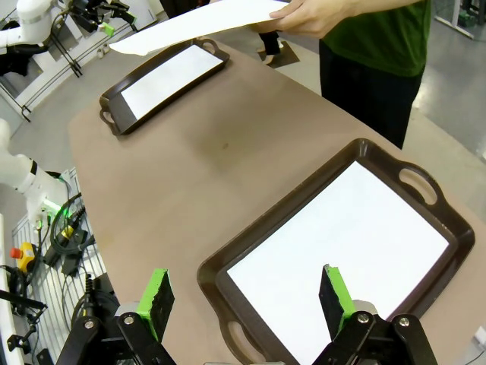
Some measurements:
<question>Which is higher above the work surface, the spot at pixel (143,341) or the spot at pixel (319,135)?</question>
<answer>spot at pixel (143,341)</answer>
